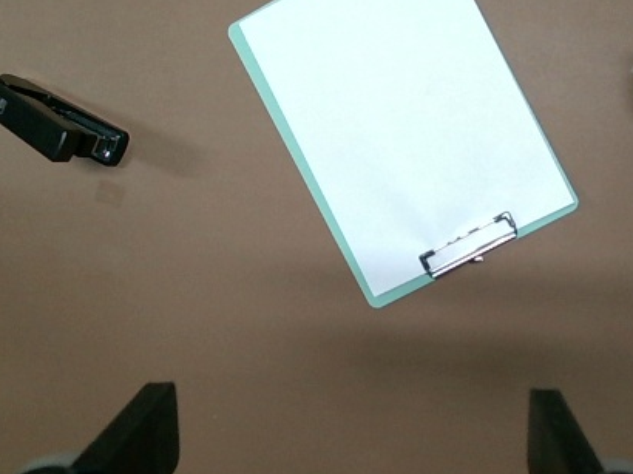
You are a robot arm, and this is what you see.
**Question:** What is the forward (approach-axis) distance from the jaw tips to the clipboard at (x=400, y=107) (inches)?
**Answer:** 16.3 inches in the pointing direction.

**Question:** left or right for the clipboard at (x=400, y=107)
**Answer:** Pretty sure it's right.

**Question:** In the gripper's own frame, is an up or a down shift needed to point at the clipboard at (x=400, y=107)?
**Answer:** It's up in the gripper's frame.

